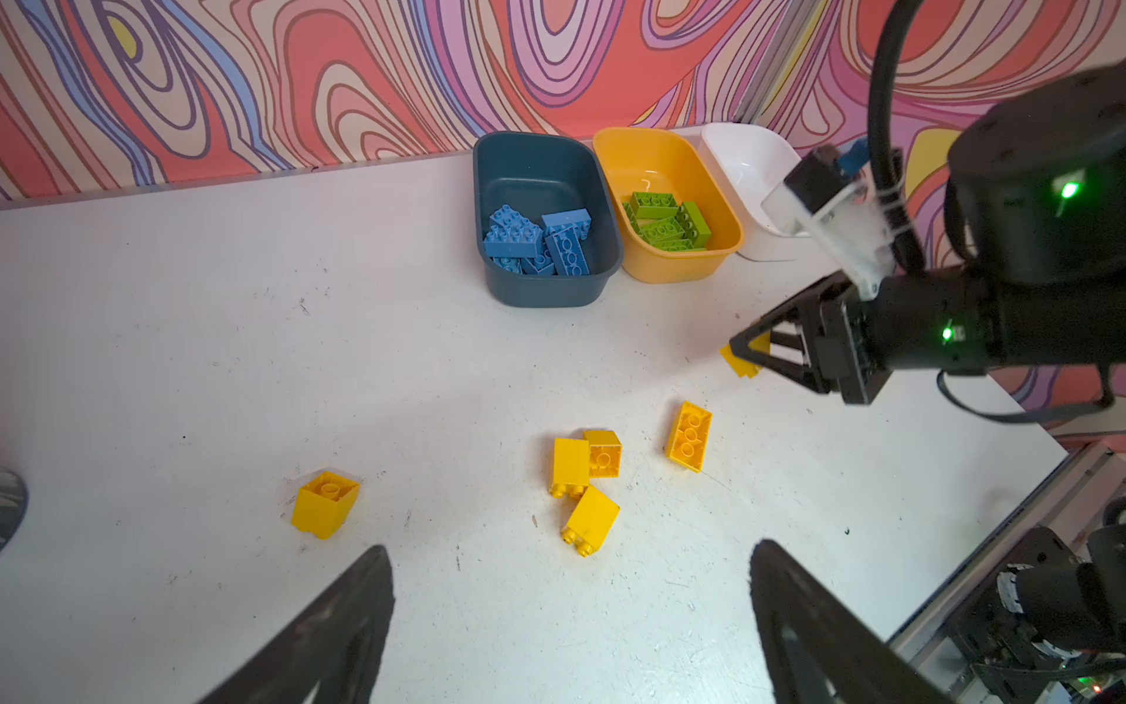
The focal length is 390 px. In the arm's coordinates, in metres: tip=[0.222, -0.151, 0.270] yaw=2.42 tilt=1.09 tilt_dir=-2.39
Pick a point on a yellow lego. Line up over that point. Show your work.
Yellow lego: pixel (592, 519)
Where the gripper would land: (497, 624)
Offset right in the picture ~ 0.070 m
Offset up in the picture ~ 0.068 m
Picture right, in the arm's axes = (cos(yaw), sin(yaw)) = (cos(2.42), sin(2.42)) = (-0.751, 0.661)
Picture up, in the arm's axes = (-sin(yaw), cos(yaw)) = (-0.661, -0.751)
Move = offset right * picture right + offset up * picture up = 0.070 * (-0.751, 0.661) + 0.068 * (-0.661, -0.751) = (-0.098, -0.005) m
Goal = tip + move = (0.222, -0.151) + (-0.098, -0.005) = (0.124, -0.156) m
Distance to move = sqrt((-0.098)**2 + (-0.005)**2) = 0.098 m
Already lined up (within 0.02 m)? 0.098 >= 0.02, so no
